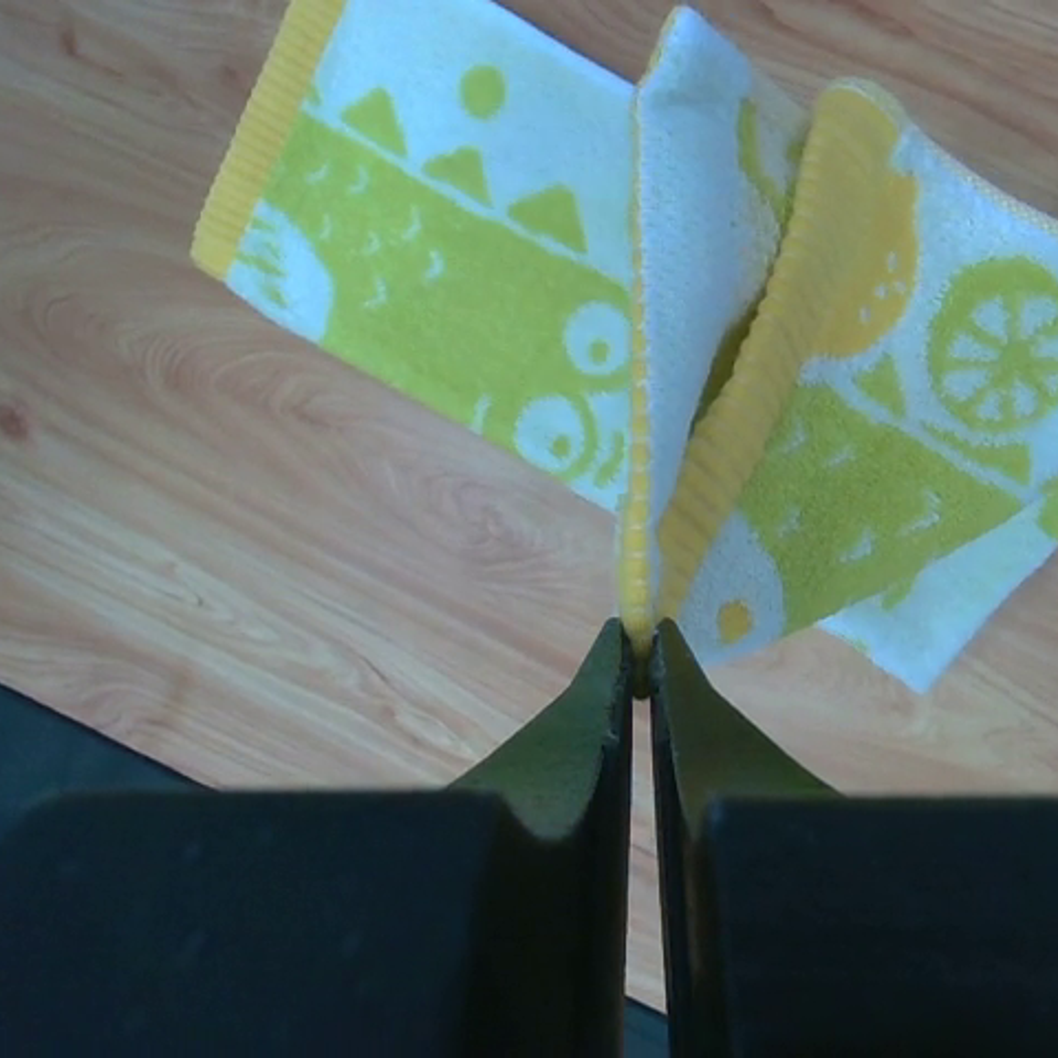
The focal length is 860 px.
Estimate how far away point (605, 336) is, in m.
0.279
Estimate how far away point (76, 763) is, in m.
0.365
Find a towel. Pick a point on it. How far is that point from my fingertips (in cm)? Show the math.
Where the fingertips would meet: at (643, 642), depth: about 14.9 cm
Towel: at (847, 384), depth: about 22.1 cm
Ahead = object depth - fingertip depth = 22.1 - 14.9 = 7.2 cm
Right of the fingertips: about 5.2 cm
Down from the fingertips: about -5.7 cm
Straight-line distance = sqrt(ahead^2 + right^2 + down^2) = sqrt(7.2^2 + 5.2^2 + (-5.7)^2) = 10.6 cm
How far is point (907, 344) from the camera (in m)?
0.223
